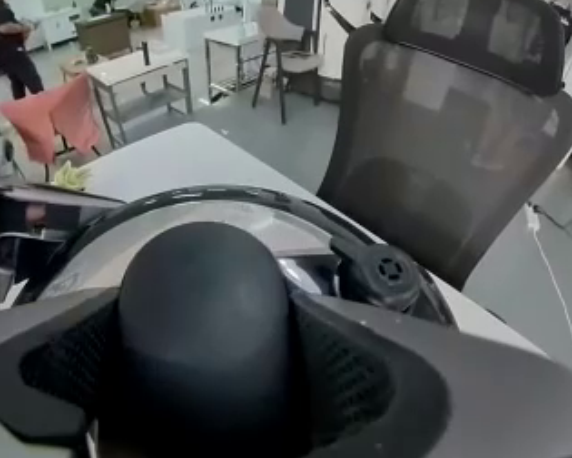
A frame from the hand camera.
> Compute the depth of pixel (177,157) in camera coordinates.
548 mm
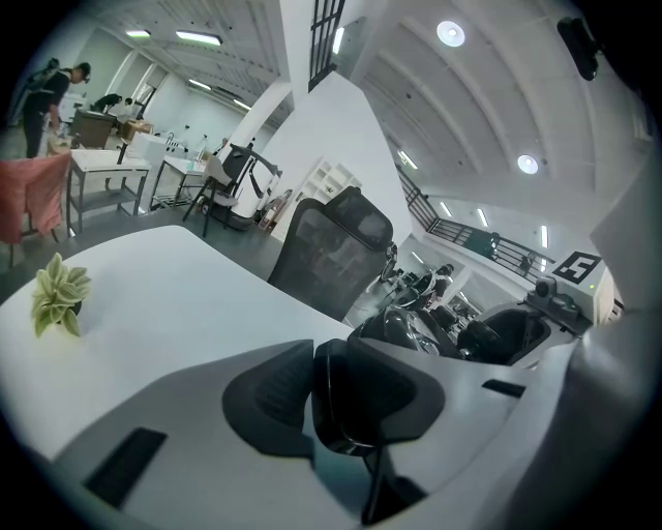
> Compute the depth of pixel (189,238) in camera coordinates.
336 mm
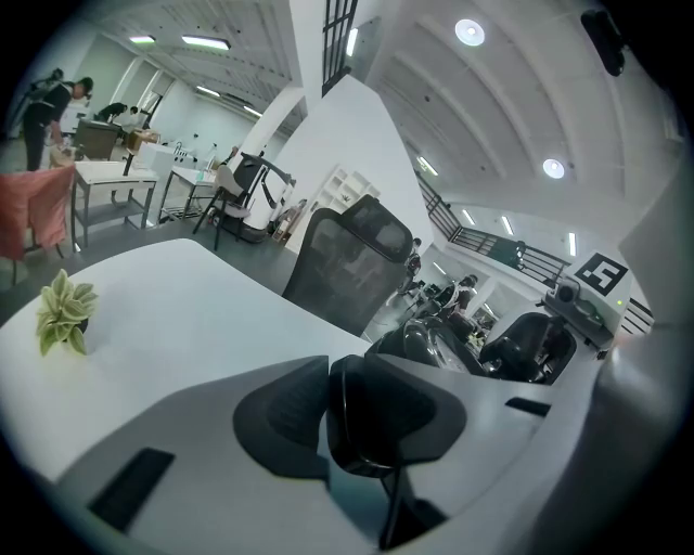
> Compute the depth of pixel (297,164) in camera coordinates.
2870 mm
